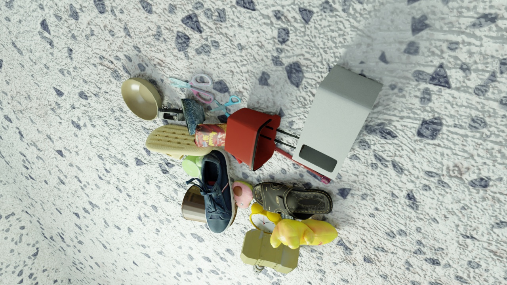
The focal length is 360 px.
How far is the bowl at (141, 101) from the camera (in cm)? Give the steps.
Edges: (141, 78), (141, 118)
Real size parallel to the image plane: about 13.2 cm
Size in pixels = 118 - 78 = 40 px
Depth = focal length * real size / size in pixels = 360 * 13.2 / 40 = 118.8 cm
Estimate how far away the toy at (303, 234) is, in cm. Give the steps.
Edges: (271, 233), (337, 233)
Real size parallel to the image plane: about 20.3 cm
Size in pixels = 337 - 271 = 66 px
Depth = focal length * real size / size in pixels = 360 * 20.3 / 66 = 110.7 cm
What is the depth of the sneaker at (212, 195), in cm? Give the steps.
Edges: (204, 155), (219, 233)
Real size parallel to the image plane: about 25.6 cm
Size in pixels = sqrt((219 - 204)^2 + (233 - 155)^2) = 79 px
Depth = focal length * real size / size in pixels = 360 * 25.6 / 79 = 116.7 cm
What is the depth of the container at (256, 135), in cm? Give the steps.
Edges: (263, 112), (251, 169)
Real size parallel to the image plane: about 15.9 cm
Size in pixels = sqrt((263 - 251)^2 + (169 - 112)^2) = 58 px
Depth = focal length * real size / size in pixels = 360 * 15.9 / 58 = 98.7 cm
